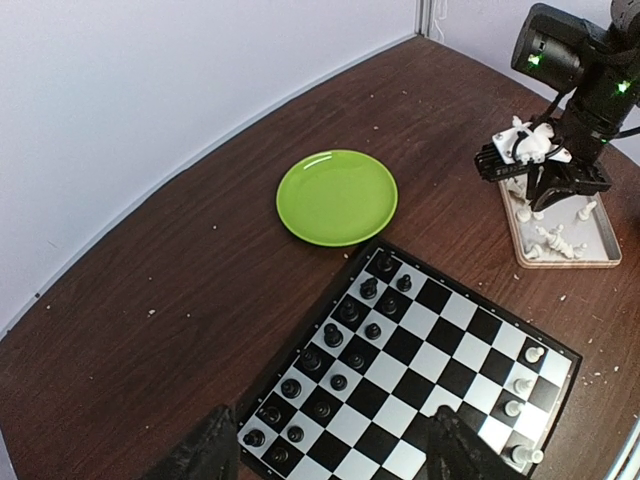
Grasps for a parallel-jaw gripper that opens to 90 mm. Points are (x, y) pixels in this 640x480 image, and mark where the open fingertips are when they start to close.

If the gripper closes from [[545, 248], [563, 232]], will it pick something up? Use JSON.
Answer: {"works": true}

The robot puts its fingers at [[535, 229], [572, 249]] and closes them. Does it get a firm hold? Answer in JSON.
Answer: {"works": false, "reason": "slips"}

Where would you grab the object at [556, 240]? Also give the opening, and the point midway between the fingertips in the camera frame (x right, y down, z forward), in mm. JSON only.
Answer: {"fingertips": [[544, 251], [565, 235]], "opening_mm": 48, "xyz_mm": [290, -8, 365]}

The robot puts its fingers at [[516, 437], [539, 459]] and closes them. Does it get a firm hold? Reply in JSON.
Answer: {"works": true}

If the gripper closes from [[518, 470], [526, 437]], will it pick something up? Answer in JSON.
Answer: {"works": true}

